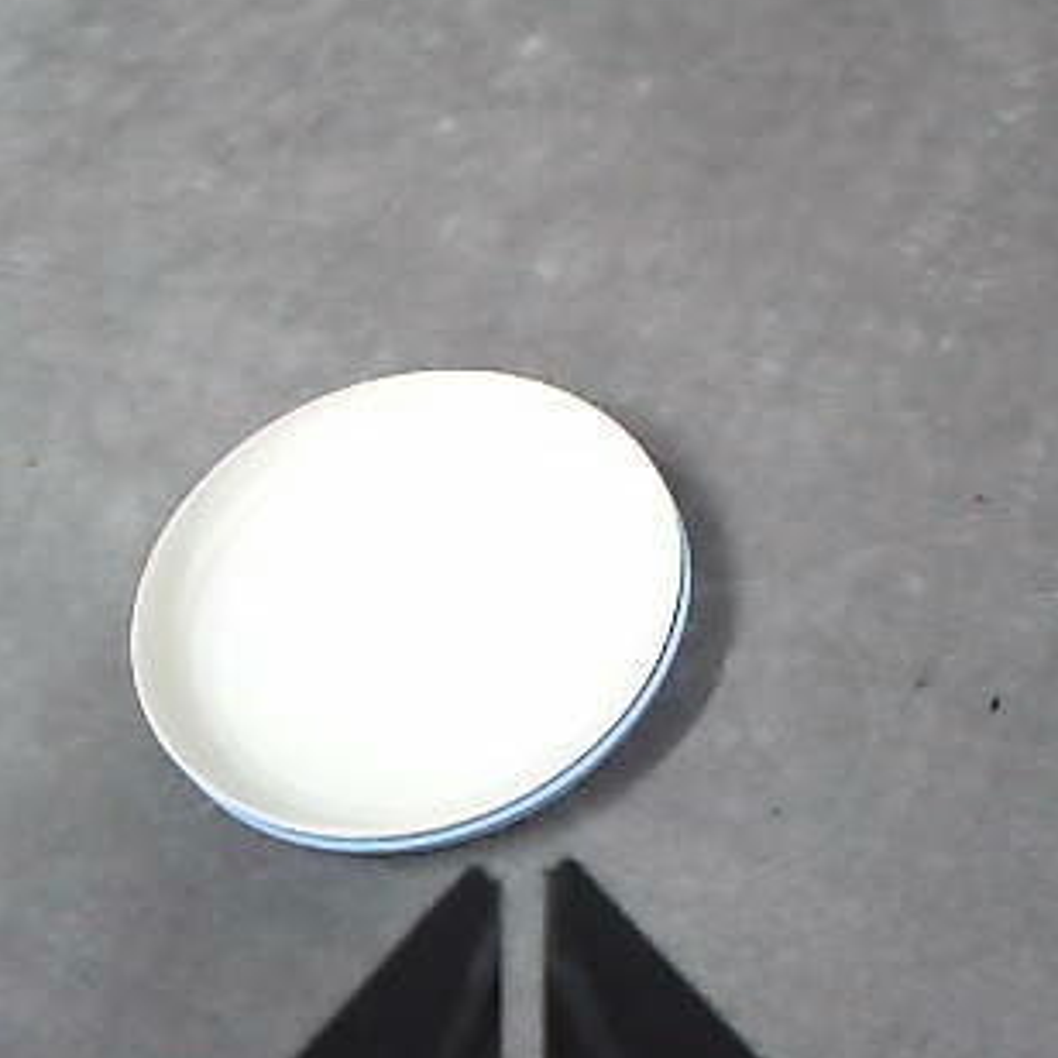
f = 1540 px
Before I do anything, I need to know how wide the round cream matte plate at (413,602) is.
202 millimetres
